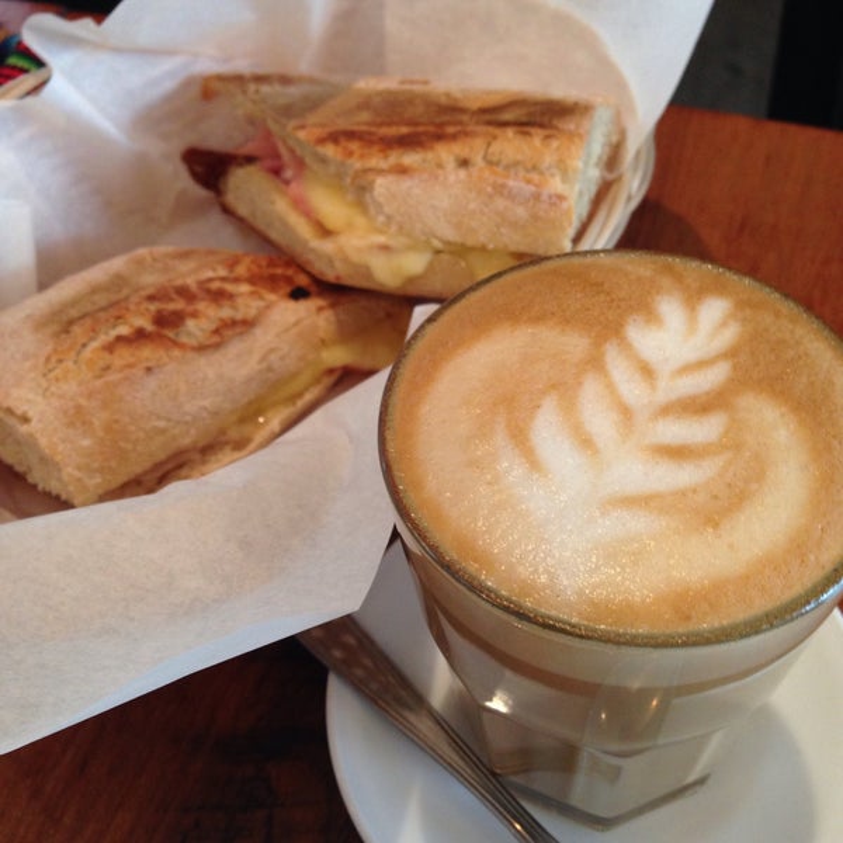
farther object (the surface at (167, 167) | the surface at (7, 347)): The surface at (167, 167)
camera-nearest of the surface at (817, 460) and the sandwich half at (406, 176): The surface at (817, 460)
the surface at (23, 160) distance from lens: 44.9 centimetres
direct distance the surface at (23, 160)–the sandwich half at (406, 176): 11.6 centimetres
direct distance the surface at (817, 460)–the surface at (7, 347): 22.4 centimetres
